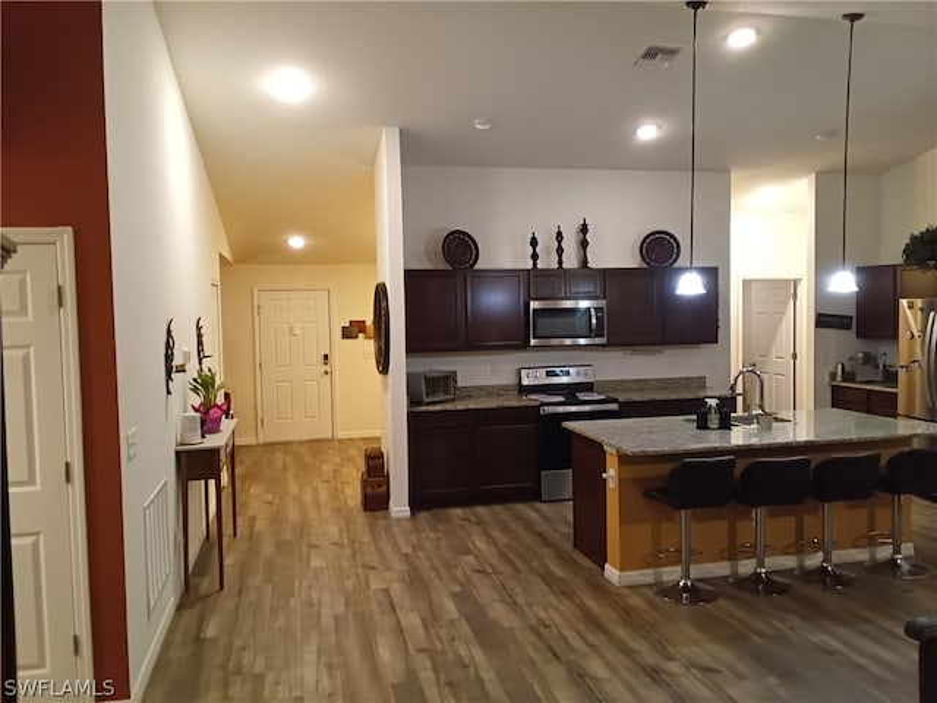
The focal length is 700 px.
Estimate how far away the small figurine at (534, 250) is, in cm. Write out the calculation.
Edges: (533, 231), (534, 269)
True size ≈ 33.4 cm
Size in pixels = sqrt((534 - 533)^2 + (269 - 231)^2) = 38 px
Depth = focal length * true size / size in pixels = 700 * 33.4 / 38 = 615.3 cm
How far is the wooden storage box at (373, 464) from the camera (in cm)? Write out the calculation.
Edges: (375, 446), (375, 478)
True size ≈ 26.1 cm
Size in pixels = 478 - 446 = 32 px
Depth = focal length * true size / size in pixels = 700 * 26.1 / 32 = 570.9 cm
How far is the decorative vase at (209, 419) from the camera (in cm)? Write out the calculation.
Edges: (214, 404), (213, 434)
True size ≈ 18.5 cm
Size in pixels = sqrt((214 - 213)^2 + (434 - 404)^2) = 30 px
Depth = focal length * true size / size in pixels = 700 * 18.5 / 30 = 431.7 cm
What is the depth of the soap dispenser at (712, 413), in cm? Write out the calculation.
Edges: (711, 398), (714, 429)
True size ≈ 18.8 cm
Size in pixels = sqrt((714 - 711)^2 + (429 - 398)^2) = 31 px
Depth = focal length * true size / size in pixels = 700 * 18.8 / 31 = 424.5 cm
